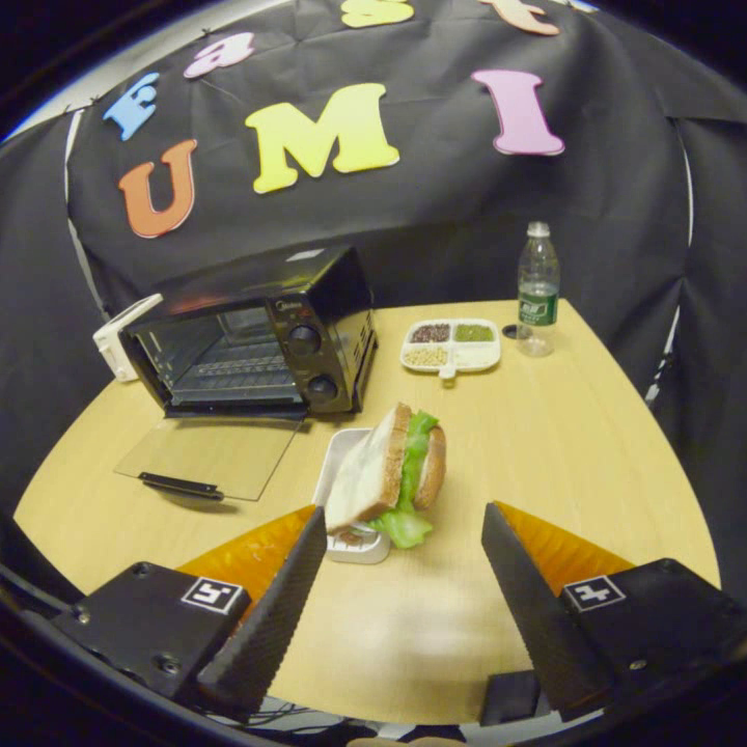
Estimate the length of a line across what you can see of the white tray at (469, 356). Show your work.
True size ≈ 16.3 cm
Edge pixels: (400, 348), (500, 348)
Size in the image = 500 − 400 = 100 px
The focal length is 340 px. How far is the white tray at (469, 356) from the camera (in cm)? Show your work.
Depth = focal length × true size / size in the image = 340 × 16.3 / 100 = 55.4 cm
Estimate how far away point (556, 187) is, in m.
0.558
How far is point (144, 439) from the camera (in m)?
0.454
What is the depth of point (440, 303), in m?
0.756
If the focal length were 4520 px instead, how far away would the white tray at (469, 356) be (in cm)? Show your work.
Depth = focal length × true size / size in the image = 4520 × 16.3 / 100 = 736.8 cm
